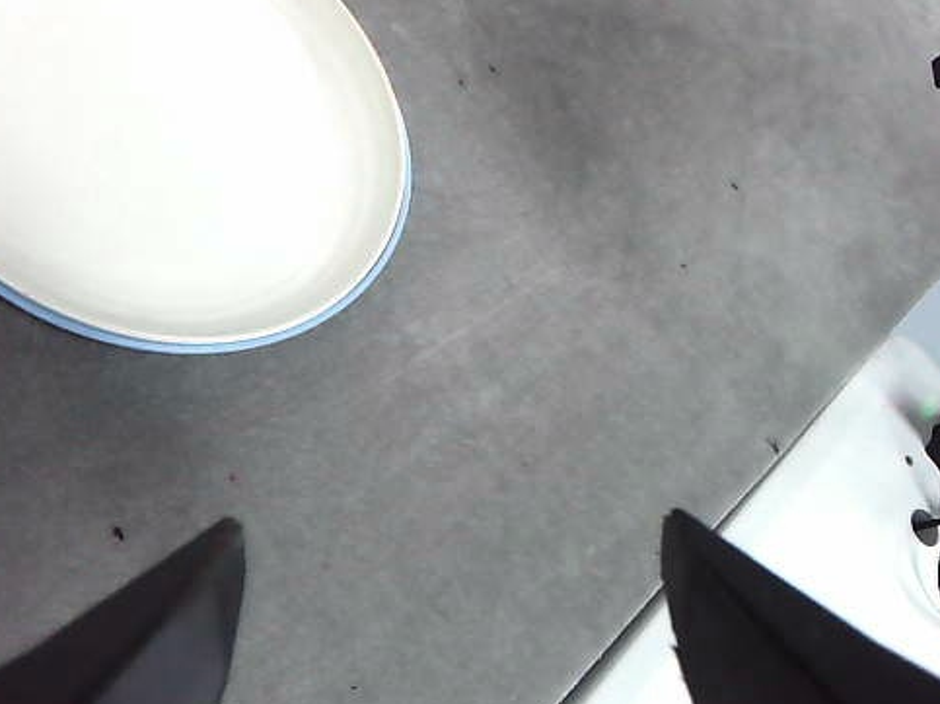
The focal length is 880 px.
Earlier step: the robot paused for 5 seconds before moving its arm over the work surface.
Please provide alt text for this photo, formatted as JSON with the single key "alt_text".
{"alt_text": "A white dish with a blue outer edge on a grey surface, with two dark gripper fingers at the bottom and a white area at the lower right."}

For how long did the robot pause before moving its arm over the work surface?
5 seconds

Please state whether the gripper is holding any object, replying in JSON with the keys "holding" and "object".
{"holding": false, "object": null}

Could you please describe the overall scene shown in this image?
The view looks down on a grey surface scattered with small dark specks. A round dish with a white interior and a blue outer edge is partly visible at the upper left, while two dark gripper fingers extend into view from the bottom. Beyond the edge of the surface, a bright white area with some dark details appears at the right.

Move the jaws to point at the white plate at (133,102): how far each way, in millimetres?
Left: 134 millimetres and up: 30 millimetres

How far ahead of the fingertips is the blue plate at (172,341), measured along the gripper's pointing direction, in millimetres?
About 195 millimetres

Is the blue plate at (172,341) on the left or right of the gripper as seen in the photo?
Left

